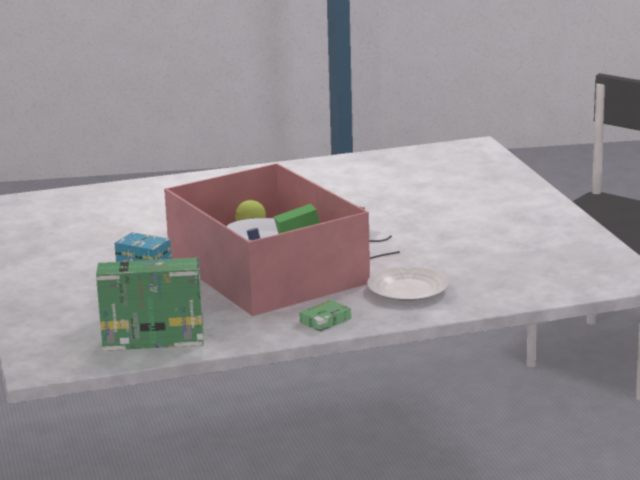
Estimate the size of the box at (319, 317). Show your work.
True size ≈ 9.9 cm
Endpoints: (304, 324), (346, 306)
Apparent size = √((346 − 304)² + (324 − 306)²) = 46 px
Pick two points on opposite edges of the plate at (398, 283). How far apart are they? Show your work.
True size ≈ 17.5 cm
Endpoints: (367, 283), (447, 283)
Apparent size = 447 − 367 = 80 px
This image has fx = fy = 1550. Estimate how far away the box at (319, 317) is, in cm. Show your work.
Distance = focal length × true size ÷ apparent size = 1550 × 9.9 ÷ 46 = 333.6 cm
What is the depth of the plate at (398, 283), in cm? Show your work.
Distance = focal length × true size ÷ apparent size = 1550 × 17.5 ÷ 80 = 339.1 cm
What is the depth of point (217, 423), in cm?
457.2
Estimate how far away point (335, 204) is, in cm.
348.6
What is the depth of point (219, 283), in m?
3.405
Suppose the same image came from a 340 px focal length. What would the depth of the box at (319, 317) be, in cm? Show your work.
Distance = focal length × true size ÷ apparent size = 340 × 9.9 ÷ 46 = 73.2 cm
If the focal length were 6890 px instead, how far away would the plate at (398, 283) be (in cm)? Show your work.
Distance = focal length × true size ÷ apparent size = 6890 × 17.5 ÷ 80 = 1507.2 cm
